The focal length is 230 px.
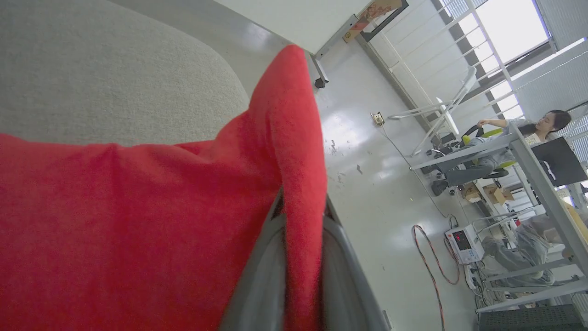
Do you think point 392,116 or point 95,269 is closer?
point 95,269

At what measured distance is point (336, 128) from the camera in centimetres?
138.7

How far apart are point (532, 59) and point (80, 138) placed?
13.640 ft

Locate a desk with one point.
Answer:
(505, 137)

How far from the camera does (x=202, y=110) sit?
9.91 inches

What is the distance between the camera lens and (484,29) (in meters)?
2.589

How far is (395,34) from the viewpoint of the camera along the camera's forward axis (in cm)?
278.6

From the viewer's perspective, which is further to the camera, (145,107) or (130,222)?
(145,107)

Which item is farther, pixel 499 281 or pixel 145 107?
pixel 499 281

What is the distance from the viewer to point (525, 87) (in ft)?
9.278

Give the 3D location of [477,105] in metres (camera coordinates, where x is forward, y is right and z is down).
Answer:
(3.154, 2.593, -0.836)

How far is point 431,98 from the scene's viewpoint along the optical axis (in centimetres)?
317.5

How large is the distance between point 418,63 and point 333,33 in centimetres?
230.6

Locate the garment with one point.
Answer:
(137, 221)

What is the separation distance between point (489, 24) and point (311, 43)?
9.099 ft

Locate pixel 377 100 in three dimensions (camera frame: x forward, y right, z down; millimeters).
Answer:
(2157, 791, -613)

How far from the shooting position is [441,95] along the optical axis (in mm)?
3130

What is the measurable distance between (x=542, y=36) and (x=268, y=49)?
3.414 meters

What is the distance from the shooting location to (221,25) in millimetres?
984
